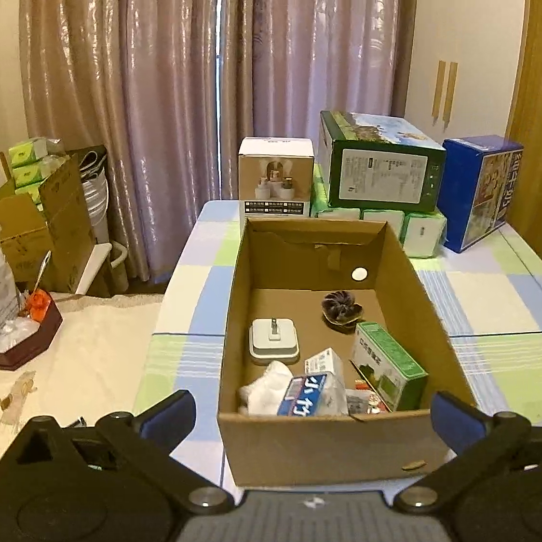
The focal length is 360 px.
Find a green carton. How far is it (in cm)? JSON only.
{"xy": [389, 364], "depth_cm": 38.9}
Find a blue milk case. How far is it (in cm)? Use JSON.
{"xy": [483, 188], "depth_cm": 65.1}
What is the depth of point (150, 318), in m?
0.889
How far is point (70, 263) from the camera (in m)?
1.039
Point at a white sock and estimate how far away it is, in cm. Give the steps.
Pixel: (266, 391)
Opposite edges: (251, 383), (283, 397)
Size in pixels = sqrt((283 - 251)^2 + (397 - 383)^2) = 35 px
Real size: about 3.8 cm
Distance = focal length * real size / size in pixels = 360 * 3.8 / 35 = 39.1 cm
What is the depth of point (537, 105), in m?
0.700
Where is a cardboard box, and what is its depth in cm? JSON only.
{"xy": [333, 446], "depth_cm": 28.4}
